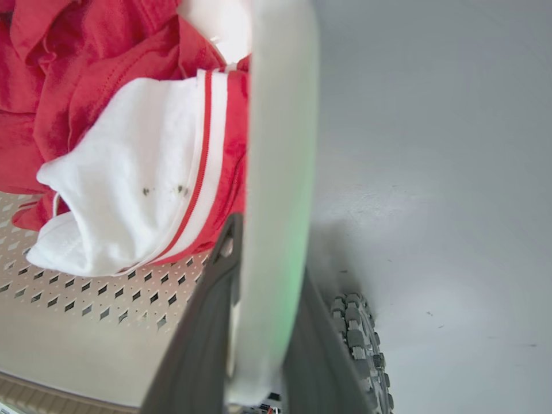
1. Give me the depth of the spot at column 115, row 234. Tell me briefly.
Looks like 5.9 inches.
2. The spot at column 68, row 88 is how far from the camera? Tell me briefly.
It's about 6.4 inches away.
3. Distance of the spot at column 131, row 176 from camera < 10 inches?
yes
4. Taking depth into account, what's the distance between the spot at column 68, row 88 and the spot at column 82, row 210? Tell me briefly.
Close to 3.3 inches.
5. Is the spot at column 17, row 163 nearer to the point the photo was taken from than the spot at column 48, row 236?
no
